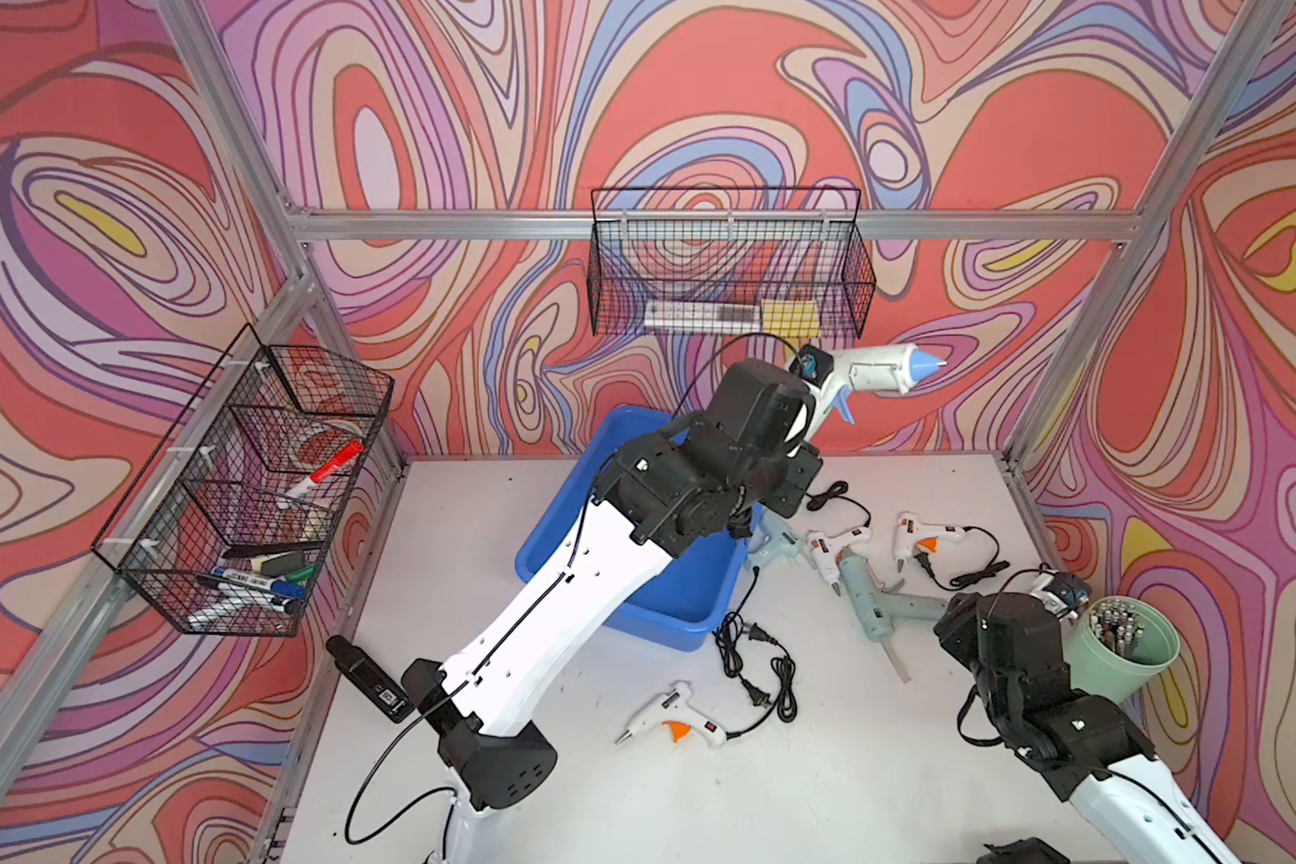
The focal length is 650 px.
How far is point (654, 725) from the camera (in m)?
0.89
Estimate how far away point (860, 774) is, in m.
0.87
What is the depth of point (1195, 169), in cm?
84.2
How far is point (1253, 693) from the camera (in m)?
0.76
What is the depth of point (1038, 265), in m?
0.99
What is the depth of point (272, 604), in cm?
67.0
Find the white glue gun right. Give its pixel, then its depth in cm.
(958, 551), 109.0 cm
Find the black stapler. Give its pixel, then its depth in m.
(351, 658), 0.937 m
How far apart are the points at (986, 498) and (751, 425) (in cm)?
86.2
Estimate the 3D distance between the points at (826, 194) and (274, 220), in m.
0.76
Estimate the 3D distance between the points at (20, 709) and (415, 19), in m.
0.80
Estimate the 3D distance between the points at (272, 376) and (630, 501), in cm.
63.1
